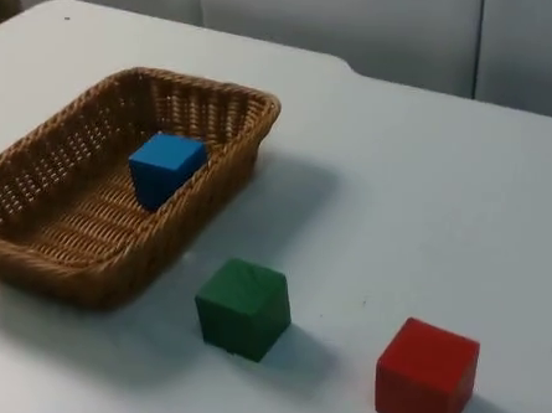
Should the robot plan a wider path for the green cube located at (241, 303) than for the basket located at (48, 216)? No
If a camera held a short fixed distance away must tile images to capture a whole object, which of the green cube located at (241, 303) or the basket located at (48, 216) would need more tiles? The basket
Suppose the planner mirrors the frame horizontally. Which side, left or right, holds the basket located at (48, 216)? Right
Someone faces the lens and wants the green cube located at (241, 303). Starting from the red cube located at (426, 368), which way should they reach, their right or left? Right
